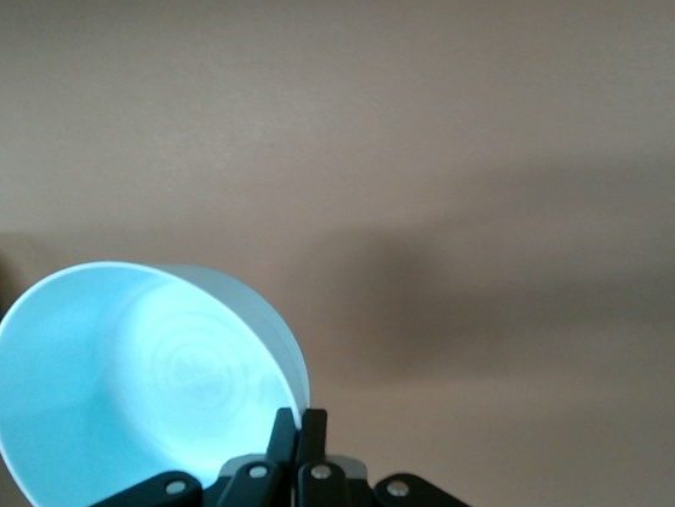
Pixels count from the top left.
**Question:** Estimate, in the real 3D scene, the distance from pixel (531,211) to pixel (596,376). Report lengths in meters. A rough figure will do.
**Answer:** 0.13 meters.

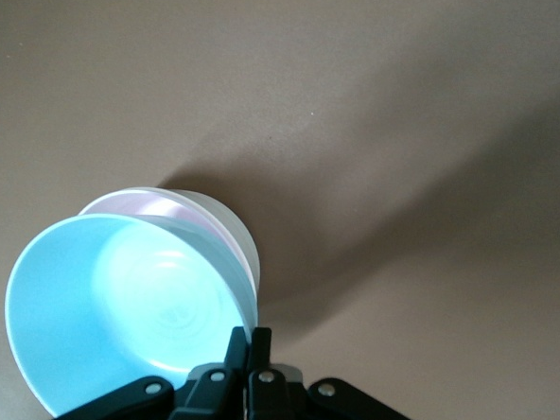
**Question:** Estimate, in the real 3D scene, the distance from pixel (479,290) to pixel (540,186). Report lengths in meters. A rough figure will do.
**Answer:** 0.06 meters.

